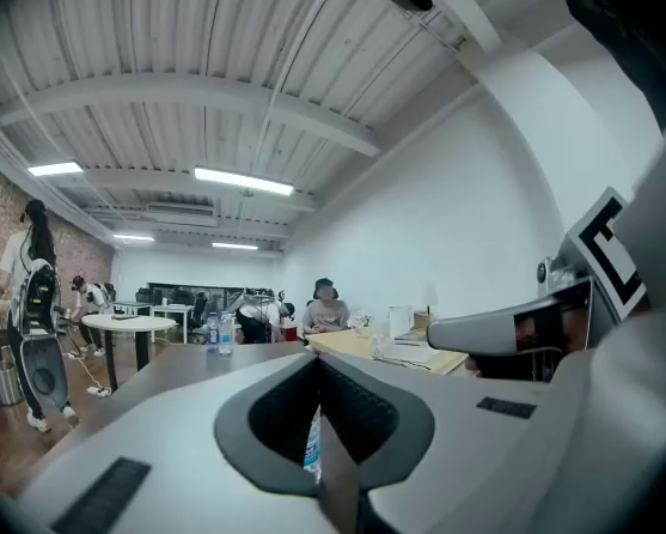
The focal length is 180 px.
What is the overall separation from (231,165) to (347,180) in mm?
1899

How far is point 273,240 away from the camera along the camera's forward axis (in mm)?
5452

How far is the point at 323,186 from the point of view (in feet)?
10.933

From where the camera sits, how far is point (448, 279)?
148.3cm

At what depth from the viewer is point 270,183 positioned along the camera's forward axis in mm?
2068

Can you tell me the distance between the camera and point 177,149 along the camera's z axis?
175.1 cm

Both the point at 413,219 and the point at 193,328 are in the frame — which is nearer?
the point at 413,219

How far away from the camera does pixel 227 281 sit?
4668mm

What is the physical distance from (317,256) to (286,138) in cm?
223.9

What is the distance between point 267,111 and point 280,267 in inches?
182.42

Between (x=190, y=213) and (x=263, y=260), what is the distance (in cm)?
250.4

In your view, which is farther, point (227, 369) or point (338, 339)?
point (338, 339)

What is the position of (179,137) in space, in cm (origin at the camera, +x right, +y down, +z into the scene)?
(-203.2, -174.2, 157.8)

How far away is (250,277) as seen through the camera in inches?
197.04

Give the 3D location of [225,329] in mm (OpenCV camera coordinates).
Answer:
(-580, 350, 857)

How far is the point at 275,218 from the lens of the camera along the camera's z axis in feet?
15.361

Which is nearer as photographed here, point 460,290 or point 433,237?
point 460,290
